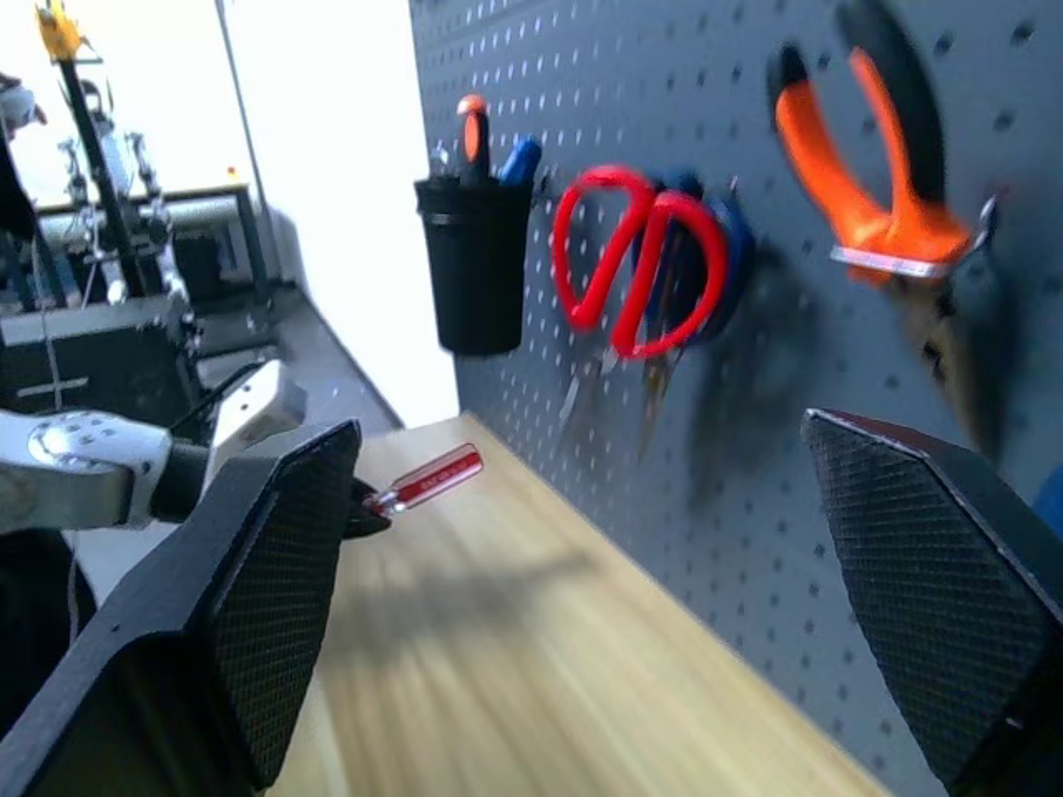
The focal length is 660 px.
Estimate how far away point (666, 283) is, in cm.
33.4
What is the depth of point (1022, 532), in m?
0.07
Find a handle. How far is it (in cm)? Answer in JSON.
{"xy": [676, 206], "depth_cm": 29.9}
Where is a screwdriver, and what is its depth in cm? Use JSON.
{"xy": [474, 153], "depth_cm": 43.3}
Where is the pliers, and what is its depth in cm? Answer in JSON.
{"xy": [914, 249], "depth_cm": 20.3}
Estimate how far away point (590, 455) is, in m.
0.52
